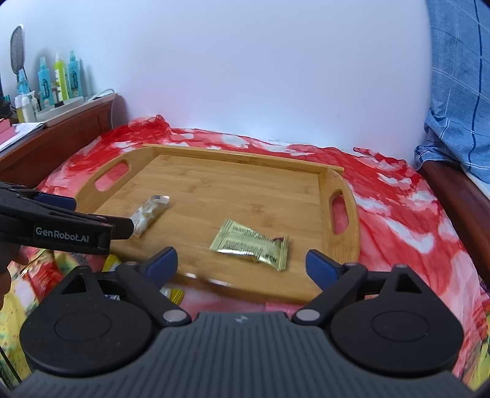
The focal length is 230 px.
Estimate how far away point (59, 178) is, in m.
0.393
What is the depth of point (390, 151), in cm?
53.6
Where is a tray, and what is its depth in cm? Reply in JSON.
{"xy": [278, 197], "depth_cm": 31.3}
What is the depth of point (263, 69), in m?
0.525
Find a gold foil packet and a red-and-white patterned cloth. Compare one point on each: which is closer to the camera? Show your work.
Gold foil packet: pixel (237, 239), depth ~ 22.8 cm
Red-and-white patterned cloth: pixel (405, 226), depth ~ 28.0 cm
Comparison: 22.8 < 28.0
Closer to the camera: gold foil packet
